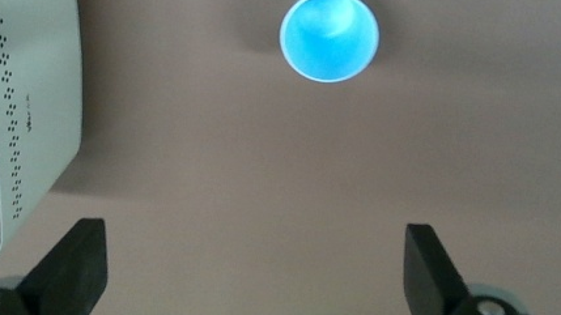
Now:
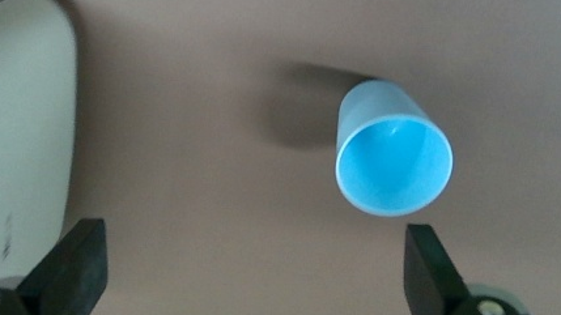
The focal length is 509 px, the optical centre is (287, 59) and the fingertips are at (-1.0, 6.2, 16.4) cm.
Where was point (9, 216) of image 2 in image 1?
[28, 96]
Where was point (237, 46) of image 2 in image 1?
out of view
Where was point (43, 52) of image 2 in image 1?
out of view
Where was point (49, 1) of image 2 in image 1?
out of view
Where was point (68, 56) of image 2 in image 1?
out of view
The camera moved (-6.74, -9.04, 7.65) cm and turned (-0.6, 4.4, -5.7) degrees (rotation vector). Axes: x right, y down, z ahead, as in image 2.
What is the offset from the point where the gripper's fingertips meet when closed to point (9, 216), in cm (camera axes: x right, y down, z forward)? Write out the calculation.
Same point in image 1: (28, 96)
Lens distortion: small
With the camera's turn undone = (28, 96) rotated by (0.6, -4.4, 5.7) degrees = (-25, 63)
Parallax in y = 63 - 216 = -153 px
Pixels from centre = 63 - 59 = 4 px
Depth = (focal length · move down - pixels from centre · move ahead) / parallax = (509 · (-9.04) - 4 · 7.65) / (-153) = (-4601.36 - 30.6) / (-153) = -4631.96 / (-153) = 30.3 cm
Right of the camera ≈ -16.8 cm
Down from the camera ≈ 9.5 cm
From the fingertips = (right, down, depth) - fingertips = (-16.8, 9.5, 30.3) - (-1.0, 6.2, 16.4) = (-15.8, 3.3, 13.9) cm
Between the fingers? no
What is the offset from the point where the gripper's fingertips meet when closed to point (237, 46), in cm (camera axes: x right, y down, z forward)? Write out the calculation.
Same point in image 1: out of view, so can't triangulate
Estimated depth ≈ 39.1 cm
Right of the camera = (x - centre x) · depth / focal length = (237 - 287) · 39.1 / 509 = -3.8 cm
Down from the camera = (y - centre y) · depth / focal length = (46 - 59) · 39.1 / 509 = -1.0 cm
From the fingertips = (right, down, depth) - fingertips = (-3.8, -1.0, 39.1) - (-1.0, 6.2, 16.4) = (-2.8, -7.2, 22.7) cm
Between the fingers? no
